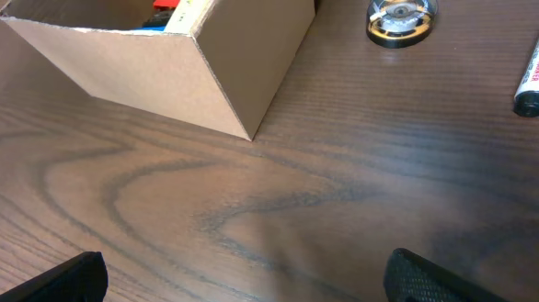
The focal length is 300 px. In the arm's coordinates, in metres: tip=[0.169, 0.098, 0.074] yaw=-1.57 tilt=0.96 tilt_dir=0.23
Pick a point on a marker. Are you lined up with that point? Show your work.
Marker: at (527, 93)
Where the gripper would land, going straight down: (290, 296)
Gap right in the image: about 0.142 m
Gap up in the image: about 0.099 m
Image right, in the arm's axes = (cos(yaw), sin(yaw)) = (cos(-1.57), sin(-1.57)) = (0.001, -1.000)
Image up, in the arm's axes = (-sin(yaw), cos(yaw)) = (1.000, 0.001)
Move = gap right * image right + gap up * image up = 0.142 * (0.001, -1.000) + 0.099 * (1.000, 0.001) = (0.099, -0.142) m
Target = tip + move = (0.169, 0.098) + (0.099, -0.142) = (0.268, -0.044) m
Length of the move = sqrt(0.099^2 + (-0.142)^2) = 0.173 m
Lined up (within 0.02 m)? 0.173 >= 0.02, so no
